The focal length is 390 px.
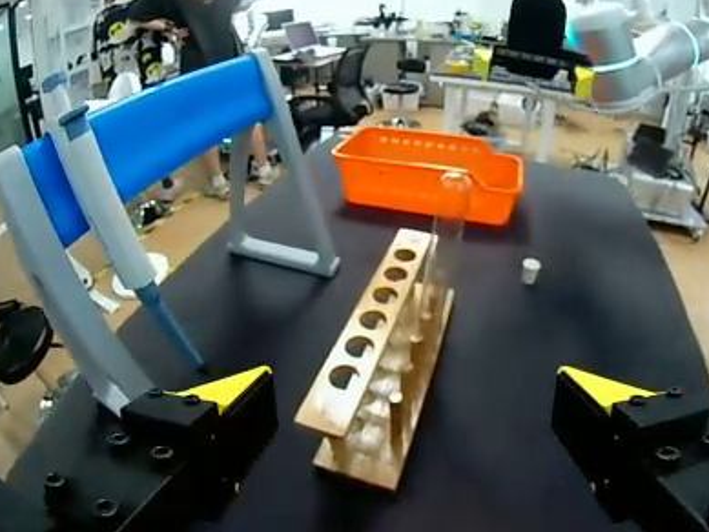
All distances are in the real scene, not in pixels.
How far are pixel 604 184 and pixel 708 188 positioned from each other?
2.018m

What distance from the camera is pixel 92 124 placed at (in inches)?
8.14

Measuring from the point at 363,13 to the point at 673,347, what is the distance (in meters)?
5.464

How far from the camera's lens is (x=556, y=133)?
10.139 ft

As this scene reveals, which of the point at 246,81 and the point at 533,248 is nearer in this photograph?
the point at 246,81

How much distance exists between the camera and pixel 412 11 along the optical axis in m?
4.257

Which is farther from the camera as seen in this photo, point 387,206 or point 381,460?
point 387,206

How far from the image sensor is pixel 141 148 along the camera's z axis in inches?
9.64

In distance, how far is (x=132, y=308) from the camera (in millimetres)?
1572

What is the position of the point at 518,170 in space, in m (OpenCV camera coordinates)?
(0.260, -0.151, 0.564)

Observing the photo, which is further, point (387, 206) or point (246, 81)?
point (387, 206)

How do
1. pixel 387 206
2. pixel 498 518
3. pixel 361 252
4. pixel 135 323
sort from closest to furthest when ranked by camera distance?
1. pixel 498 518
2. pixel 135 323
3. pixel 361 252
4. pixel 387 206

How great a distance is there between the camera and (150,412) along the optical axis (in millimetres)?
71

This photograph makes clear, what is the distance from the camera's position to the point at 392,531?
24.2 centimetres

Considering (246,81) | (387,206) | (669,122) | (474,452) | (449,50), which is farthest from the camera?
(449,50)

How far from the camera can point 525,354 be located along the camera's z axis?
0.365 meters

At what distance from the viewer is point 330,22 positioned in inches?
185.05

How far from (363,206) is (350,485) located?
0.439m

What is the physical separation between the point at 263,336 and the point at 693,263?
2231 mm

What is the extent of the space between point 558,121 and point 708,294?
2734 mm

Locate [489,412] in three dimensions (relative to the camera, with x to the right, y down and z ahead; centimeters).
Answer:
(11.7, 13.6, 31.8)

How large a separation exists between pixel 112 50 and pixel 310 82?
1710 mm

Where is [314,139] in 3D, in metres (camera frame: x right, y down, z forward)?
(-0.309, -0.914, 2.715)
